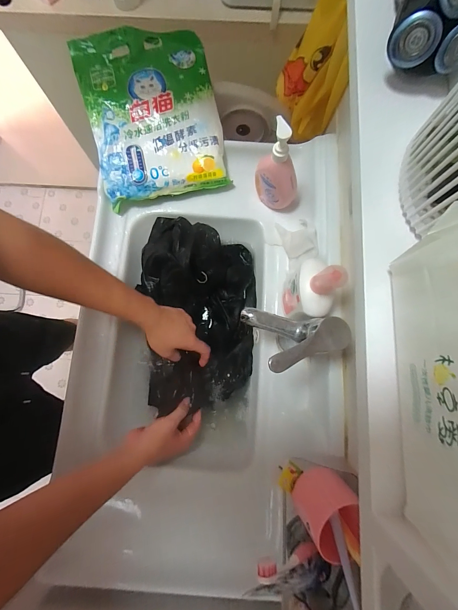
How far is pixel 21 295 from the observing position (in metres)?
1.29

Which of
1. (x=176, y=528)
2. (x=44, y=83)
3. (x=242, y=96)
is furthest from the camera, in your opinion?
(x=44, y=83)

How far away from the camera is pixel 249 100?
0.59 metres

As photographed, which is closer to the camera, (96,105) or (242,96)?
(96,105)

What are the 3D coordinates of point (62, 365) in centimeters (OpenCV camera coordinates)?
(-77.7, 27.6, 125.5)

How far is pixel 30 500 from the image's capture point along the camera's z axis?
36.5 cm

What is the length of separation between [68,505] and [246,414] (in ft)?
1.04

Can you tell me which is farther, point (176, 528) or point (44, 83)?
point (44, 83)

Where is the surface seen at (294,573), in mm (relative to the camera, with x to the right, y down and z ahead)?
(71, 299, 327)

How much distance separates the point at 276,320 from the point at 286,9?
71.4cm

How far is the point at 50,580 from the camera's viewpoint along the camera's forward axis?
43.4 centimetres

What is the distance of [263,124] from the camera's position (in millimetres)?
637

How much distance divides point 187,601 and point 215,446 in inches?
8.66

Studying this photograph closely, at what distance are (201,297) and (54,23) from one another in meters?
0.72

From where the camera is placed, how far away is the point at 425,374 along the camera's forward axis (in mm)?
151

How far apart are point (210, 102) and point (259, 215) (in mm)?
246

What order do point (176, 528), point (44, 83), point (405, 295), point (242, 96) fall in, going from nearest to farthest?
point (405, 295)
point (176, 528)
point (242, 96)
point (44, 83)

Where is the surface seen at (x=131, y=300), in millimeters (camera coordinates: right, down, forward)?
(-155, -9, 423)

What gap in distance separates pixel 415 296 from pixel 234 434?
0.47m

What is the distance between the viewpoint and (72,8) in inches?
22.78

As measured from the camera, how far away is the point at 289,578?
32.4cm

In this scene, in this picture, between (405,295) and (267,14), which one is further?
(267,14)

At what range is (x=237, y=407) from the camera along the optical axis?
0.57 meters
